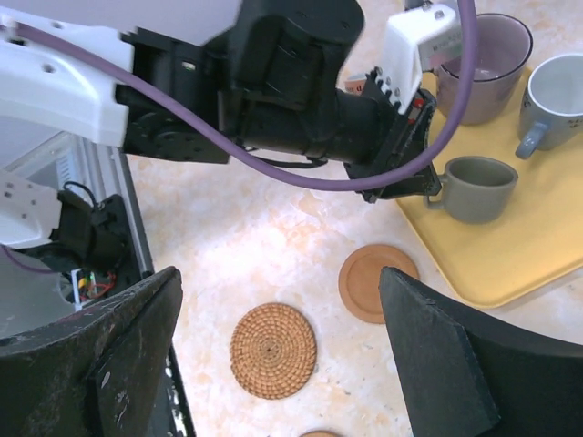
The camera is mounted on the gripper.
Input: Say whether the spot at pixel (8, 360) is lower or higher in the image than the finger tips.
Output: In the image, the spot at pixel (8, 360) appears lower than the finger tips.
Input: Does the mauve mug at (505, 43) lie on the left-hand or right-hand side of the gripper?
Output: right
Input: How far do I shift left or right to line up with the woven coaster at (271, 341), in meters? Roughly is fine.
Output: 0.02 meters left or so.
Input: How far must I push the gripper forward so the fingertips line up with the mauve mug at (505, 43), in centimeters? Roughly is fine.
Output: Approx. 30 centimeters.
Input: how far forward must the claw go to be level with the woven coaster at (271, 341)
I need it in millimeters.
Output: Estimated 81 millimeters.
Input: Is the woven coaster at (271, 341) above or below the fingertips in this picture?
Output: In the picture, the woven coaster at (271, 341) is below the fingertips.
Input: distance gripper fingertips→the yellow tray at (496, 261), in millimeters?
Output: 319 millimeters from the fingertips.
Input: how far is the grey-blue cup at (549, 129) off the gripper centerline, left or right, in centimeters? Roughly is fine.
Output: My estimate is 26 centimeters right.
